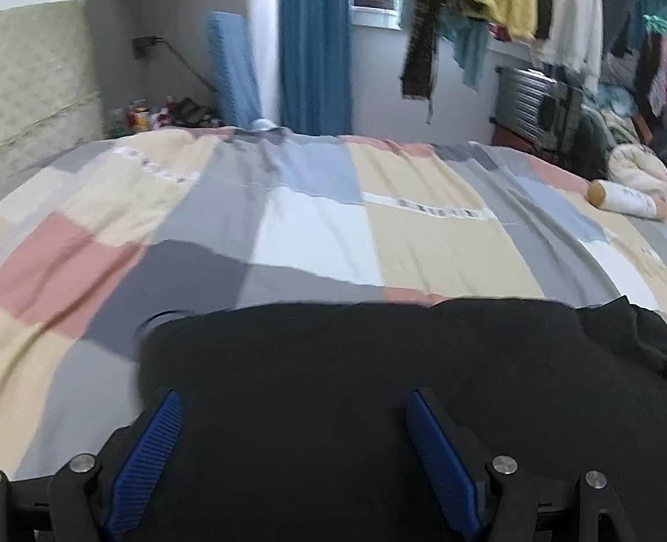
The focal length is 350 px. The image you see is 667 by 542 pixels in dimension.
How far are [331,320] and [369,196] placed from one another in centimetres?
43.2

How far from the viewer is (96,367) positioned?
26.5 centimetres

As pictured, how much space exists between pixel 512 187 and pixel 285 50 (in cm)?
158.4

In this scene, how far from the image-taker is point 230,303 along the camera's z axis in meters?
0.364

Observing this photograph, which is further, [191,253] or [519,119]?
[519,119]

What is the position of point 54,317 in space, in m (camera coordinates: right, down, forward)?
(-0.309, 0.047, 0.298)

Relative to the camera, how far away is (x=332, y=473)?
0.099 m

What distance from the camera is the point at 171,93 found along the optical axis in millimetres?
1131

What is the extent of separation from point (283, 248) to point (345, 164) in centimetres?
28.6

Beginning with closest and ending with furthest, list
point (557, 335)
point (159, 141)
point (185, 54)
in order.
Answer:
point (557, 335), point (159, 141), point (185, 54)

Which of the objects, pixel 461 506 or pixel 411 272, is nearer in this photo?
pixel 461 506

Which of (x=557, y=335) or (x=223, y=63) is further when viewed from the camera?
(x=223, y=63)

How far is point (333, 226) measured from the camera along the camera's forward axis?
0.497 metres

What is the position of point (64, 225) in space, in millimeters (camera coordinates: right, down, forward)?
(-369, -72, 383)

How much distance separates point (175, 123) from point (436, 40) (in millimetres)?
1010

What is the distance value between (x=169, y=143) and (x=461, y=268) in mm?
606

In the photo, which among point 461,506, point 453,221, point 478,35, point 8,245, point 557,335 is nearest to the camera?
point 461,506

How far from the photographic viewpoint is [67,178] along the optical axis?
0.450 metres

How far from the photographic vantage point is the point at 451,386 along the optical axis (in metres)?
0.132

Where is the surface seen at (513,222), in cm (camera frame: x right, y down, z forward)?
(30.9, -8.6, 54.2)

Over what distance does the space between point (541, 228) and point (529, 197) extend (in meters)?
0.126

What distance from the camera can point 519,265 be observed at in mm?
460

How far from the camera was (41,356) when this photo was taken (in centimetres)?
25.7
